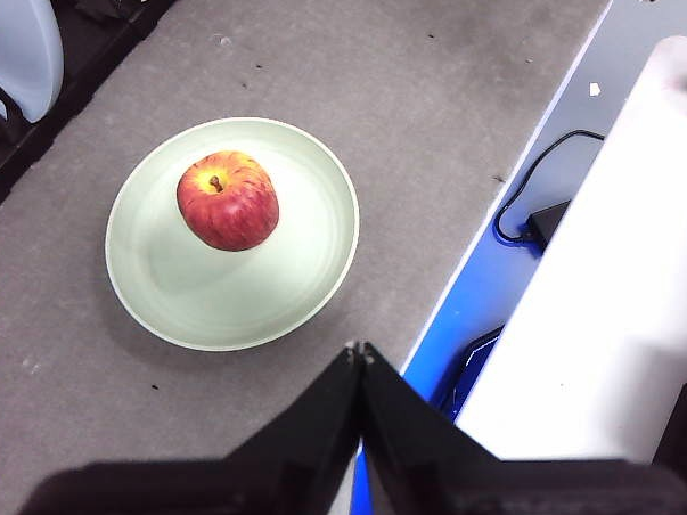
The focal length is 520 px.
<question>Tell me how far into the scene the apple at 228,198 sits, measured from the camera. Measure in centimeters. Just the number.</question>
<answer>37.5</answer>
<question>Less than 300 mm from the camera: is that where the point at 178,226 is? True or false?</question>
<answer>False</answer>
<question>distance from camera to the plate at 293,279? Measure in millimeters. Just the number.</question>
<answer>415</answer>
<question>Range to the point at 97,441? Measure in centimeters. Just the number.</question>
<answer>39.0</answer>
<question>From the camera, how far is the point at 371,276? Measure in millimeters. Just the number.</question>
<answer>417</answer>
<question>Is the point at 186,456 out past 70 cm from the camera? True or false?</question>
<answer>False</answer>
